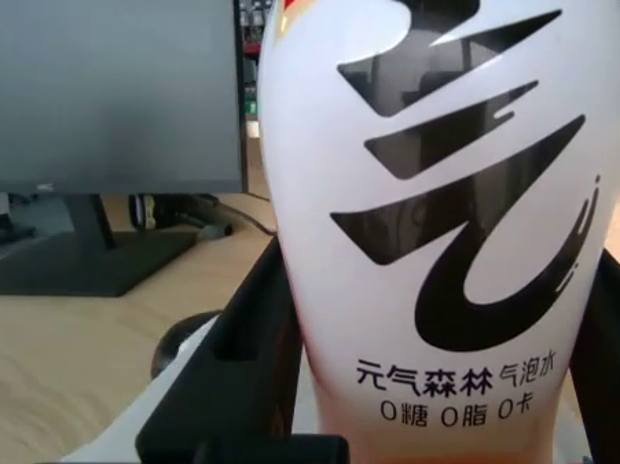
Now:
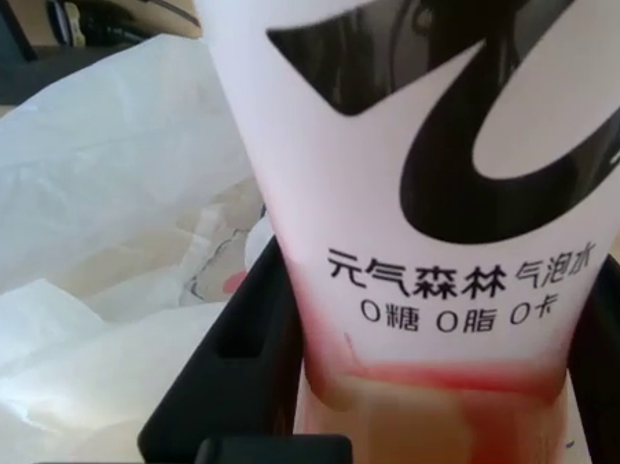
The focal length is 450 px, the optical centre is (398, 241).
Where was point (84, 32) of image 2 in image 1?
[156, 217]
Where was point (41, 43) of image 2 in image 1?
[121, 229]
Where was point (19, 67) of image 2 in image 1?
[103, 257]
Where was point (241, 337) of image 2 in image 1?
on the gripper
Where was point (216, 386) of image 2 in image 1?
on the gripper
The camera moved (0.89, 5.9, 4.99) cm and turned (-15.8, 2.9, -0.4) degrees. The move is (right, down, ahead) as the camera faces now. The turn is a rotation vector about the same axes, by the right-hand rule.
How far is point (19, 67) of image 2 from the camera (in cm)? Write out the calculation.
In image 1: (103, 257)
Lens distortion: small
Without the rotation = (103, 257) rotated by (15.8, -2.9, 0.4) degrees = (60, 127)
Disparity in y = 127 − 67 = 60 px
Pixels from centre = 127 − 241 = -114 px
Depth = (focal length × move down − pixels from centre × move ahead) ÷ disparity = (450 × 5.9 − (-114) × 4.99) ÷ 60 = (2655 − (-568.86)) ÷ 60 = 3223.86 ÷ 60 = 53.7 cm
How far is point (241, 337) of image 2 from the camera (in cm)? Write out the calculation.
In image 1: it moves with the camera, so can't triangulate
Estimated depth ≈ 8.6 cm
